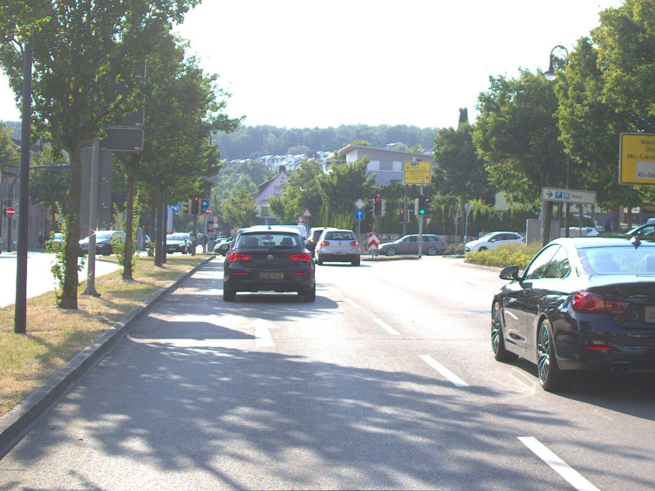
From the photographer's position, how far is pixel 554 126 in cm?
5010

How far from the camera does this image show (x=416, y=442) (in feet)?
31.9

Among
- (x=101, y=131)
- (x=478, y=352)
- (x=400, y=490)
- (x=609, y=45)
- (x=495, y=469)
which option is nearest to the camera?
(x=400, y=490)

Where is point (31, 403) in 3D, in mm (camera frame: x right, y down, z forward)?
(-2216, 1178, 10516)

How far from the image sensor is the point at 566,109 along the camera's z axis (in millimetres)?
50091

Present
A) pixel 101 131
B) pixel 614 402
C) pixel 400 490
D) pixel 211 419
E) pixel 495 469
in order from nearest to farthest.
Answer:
pixel 400 490
pixel 495 469
pixel 211 419
pixel 614 402
pixel 101 131

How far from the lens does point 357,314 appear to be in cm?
2346

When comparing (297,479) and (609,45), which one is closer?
(297,479)

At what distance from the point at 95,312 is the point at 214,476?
1297cm

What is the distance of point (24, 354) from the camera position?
14.1 meters

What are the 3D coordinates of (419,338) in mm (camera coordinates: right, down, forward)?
(1225, 1221, 18611)

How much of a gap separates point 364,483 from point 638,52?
24.2 meters

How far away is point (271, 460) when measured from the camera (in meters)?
9.03

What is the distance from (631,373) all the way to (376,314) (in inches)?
483

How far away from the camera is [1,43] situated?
39.0 ft

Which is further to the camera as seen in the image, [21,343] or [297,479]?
[21,343]

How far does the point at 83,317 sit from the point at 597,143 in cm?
2406

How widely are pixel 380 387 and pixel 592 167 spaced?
126ft

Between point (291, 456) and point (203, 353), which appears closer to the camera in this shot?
point (291, 456)

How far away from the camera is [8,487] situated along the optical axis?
7.98 metres

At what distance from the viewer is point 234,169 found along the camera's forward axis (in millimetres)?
65483

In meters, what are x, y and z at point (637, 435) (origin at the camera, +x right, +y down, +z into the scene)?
(2.25, 1.37, 10.18)

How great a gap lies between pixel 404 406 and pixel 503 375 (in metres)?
2.79
